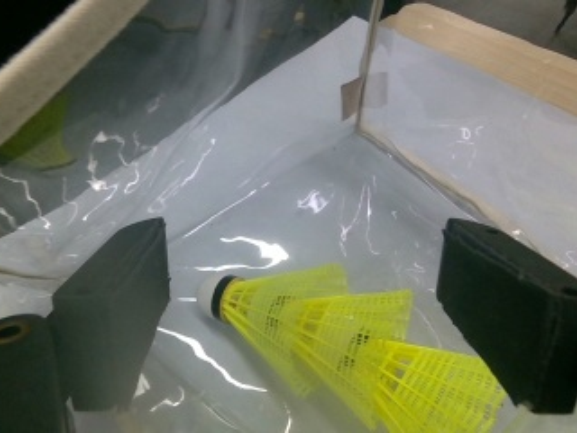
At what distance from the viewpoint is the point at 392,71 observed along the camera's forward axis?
35.4 cm

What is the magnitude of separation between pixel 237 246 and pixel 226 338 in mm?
62

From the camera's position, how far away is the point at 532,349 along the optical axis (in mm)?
73

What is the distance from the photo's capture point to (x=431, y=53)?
36.2 cm

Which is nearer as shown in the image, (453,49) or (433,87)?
(433,87)

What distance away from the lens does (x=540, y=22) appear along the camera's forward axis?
59.04 inches

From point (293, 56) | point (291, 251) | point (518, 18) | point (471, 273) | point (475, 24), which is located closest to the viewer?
point (471, 273)

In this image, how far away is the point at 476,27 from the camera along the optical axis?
1.357ft

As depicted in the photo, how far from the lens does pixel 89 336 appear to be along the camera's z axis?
0.210ft

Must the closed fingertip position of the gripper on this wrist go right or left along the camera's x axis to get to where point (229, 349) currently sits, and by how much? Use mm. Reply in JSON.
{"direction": "left", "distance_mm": 37}

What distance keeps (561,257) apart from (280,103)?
0.758 ft

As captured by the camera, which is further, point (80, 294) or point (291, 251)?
point (291, 251)

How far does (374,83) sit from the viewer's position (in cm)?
27.2

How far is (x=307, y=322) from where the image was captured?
0.622 ft

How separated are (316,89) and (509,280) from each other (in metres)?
0.296

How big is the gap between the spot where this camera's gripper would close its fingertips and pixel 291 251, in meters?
0.146

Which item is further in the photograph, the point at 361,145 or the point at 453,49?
the point at 453,49

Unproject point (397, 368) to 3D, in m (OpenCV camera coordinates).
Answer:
(0.047, 0.067, 0.173)

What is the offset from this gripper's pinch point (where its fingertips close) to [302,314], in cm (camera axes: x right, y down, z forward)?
(0.3, 4.2, 7.9)

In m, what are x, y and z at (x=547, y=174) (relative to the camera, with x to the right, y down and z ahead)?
(0.179, -0.029, 0.279)

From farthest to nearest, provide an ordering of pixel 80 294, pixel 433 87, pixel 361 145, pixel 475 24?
pixel 475 24, pixel 433 87, pixel 361 145, pixel 80 294

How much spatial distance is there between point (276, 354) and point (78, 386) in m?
0.142

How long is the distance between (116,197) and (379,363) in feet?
0.735

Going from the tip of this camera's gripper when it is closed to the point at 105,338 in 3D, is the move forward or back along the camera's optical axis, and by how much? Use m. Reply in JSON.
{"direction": "back", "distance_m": 0.048}

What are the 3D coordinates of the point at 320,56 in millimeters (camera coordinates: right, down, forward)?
(29, -151, 372)

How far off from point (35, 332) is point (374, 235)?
223 millimetres

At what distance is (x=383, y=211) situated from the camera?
0.886 feet
